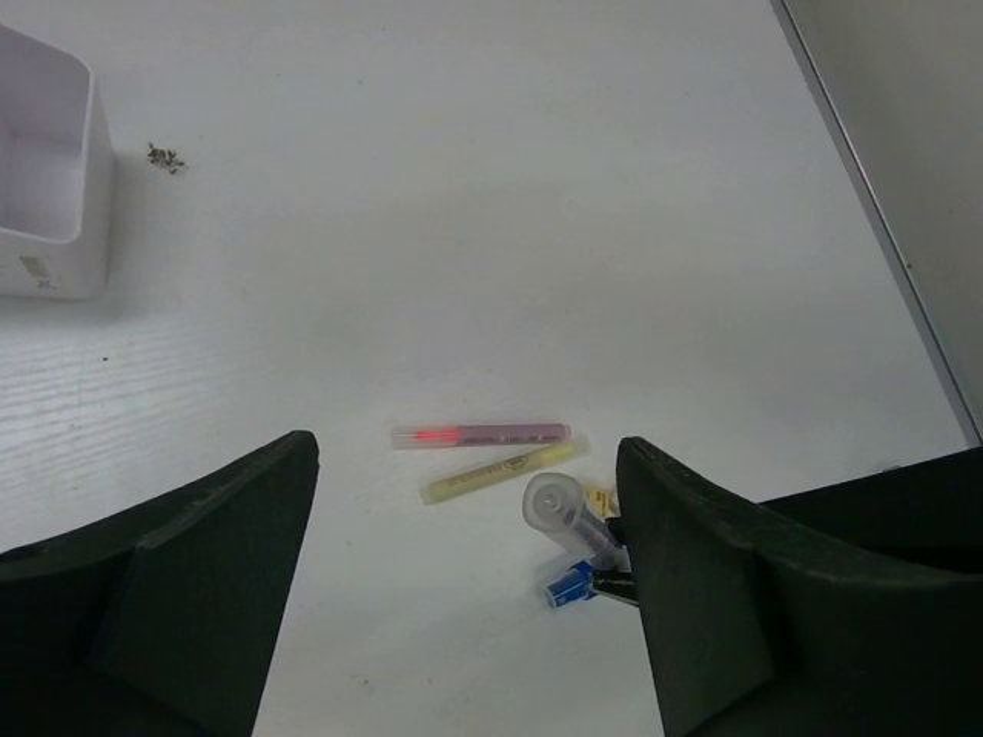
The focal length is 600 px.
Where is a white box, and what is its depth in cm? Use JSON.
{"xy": [46, 171], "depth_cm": 31.3}
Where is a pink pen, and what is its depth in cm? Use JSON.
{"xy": [479, 438], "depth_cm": 37.2}
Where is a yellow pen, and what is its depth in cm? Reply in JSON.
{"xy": [499, 475], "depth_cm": 37.0}
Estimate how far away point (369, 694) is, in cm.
31.7
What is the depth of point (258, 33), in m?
0.384
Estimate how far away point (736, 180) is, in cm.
53.4
